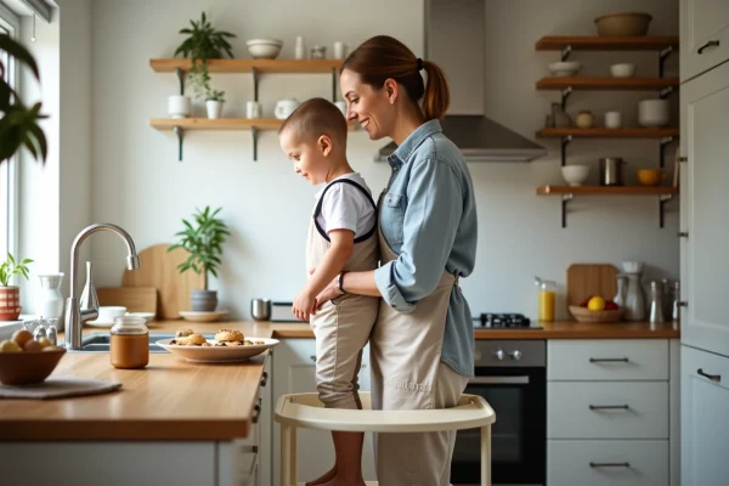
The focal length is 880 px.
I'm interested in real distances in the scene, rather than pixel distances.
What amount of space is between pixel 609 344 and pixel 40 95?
2.49 meters

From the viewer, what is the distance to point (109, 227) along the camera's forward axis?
2531mm

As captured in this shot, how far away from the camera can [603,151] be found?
13.9 feet

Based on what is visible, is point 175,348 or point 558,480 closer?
point 175,348

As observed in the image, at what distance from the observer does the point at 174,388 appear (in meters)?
1.80

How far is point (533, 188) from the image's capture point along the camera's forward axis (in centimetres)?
421

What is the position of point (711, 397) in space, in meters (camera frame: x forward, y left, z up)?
(3.31, -1.30, -0.58)

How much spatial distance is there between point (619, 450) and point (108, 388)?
2.52 meters

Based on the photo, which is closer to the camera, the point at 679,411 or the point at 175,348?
the point at 175,348

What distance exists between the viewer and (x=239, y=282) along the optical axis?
416 centimetres

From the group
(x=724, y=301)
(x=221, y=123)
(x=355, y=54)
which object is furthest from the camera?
(x=221, y=123)

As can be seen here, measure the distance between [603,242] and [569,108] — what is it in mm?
663

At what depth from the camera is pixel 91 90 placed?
413 centimetres

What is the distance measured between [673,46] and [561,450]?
1953 millimetres

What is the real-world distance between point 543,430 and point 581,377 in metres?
0.27

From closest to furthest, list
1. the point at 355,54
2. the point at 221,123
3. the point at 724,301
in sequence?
the point at 355,54 → the point at 724,301 → the point at 221,123

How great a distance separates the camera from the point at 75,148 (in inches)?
152

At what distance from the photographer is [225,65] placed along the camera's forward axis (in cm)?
398

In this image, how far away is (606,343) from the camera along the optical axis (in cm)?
363

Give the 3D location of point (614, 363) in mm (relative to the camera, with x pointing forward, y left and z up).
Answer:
(3639, -1031, -499)

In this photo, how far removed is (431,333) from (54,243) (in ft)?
7.15

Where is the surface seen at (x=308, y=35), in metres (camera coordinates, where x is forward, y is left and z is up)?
(4.18, 0.27, 0.98)

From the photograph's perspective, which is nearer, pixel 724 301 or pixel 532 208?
pixel 724 301
